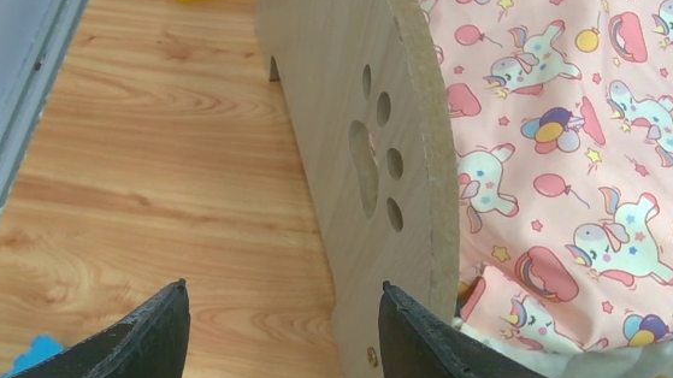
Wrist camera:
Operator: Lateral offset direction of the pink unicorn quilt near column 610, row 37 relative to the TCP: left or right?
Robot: right
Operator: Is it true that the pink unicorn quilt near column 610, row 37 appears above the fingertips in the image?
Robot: yes
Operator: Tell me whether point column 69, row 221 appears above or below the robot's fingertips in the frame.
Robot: above
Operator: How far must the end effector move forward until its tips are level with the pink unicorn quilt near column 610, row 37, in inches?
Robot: 8.7
